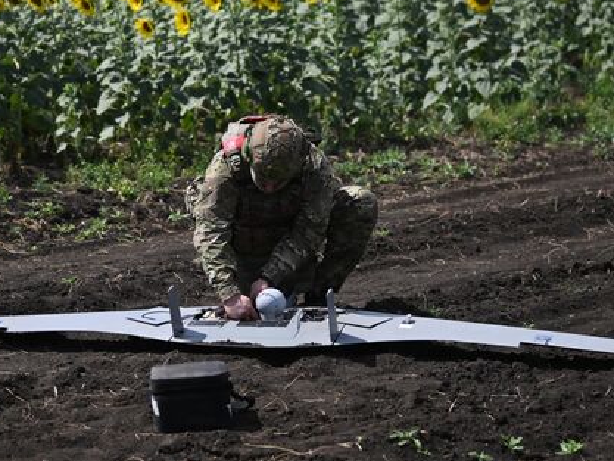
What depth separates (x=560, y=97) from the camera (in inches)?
562

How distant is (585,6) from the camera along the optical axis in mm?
15235

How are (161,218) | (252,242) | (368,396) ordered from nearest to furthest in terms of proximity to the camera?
(368,396) → (252,242) → (161,218)

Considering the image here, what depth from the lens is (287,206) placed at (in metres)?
7.51

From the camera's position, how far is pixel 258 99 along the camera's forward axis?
12.1m

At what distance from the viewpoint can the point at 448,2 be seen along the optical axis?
13644 mm

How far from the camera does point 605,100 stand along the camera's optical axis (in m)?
13.9

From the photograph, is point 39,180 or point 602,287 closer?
point 602,287

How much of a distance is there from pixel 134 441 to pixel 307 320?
1.56 m

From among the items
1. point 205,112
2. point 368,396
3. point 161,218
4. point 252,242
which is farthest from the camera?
point 205,112

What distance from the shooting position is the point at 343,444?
5.70 meters

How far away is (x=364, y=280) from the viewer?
881cm

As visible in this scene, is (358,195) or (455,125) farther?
(455,125)

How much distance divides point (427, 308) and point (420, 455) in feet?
7.91

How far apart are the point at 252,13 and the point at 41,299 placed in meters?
4.99

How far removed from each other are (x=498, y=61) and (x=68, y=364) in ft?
25.6

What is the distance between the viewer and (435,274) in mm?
8805

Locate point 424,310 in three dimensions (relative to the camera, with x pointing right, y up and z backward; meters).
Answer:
(0.63, -0.42, -7.93)

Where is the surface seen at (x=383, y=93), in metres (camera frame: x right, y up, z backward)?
(0.68, 1.23, -13.28)

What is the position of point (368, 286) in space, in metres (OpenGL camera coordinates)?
(0.36, -0.33, -8.64)

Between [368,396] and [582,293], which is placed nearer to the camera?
[368,396]

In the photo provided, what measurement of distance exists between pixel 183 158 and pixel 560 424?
6.60 metres

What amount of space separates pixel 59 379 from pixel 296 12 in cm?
732
